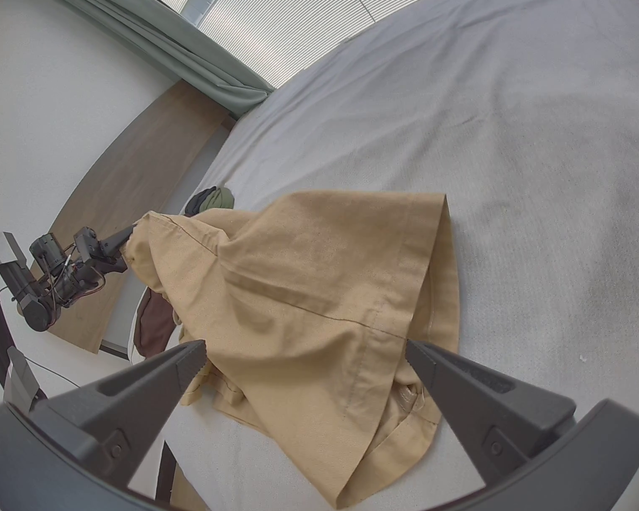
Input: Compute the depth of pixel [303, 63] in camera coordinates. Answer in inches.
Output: Maybe 35.8 inches.
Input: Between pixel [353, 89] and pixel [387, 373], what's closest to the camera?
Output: Going with pixel [387, 373].
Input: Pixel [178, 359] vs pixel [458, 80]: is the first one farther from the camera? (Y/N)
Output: N.
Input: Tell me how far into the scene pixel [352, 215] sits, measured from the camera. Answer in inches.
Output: It's about 6.0 inches away.
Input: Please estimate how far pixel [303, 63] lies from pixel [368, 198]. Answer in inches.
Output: Looks like 49.5 inches.
